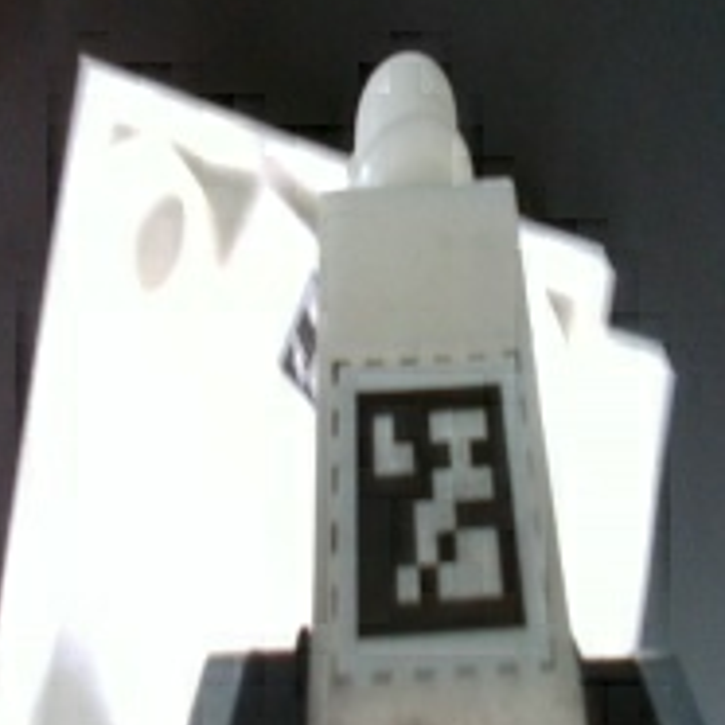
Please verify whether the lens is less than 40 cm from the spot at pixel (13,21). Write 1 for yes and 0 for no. 1
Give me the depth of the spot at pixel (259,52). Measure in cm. about 22.0 cm
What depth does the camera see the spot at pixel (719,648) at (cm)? about 21.1 cm
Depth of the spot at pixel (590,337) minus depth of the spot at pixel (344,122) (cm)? about -3.3 cm
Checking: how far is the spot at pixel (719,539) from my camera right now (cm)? about 21.2 cm
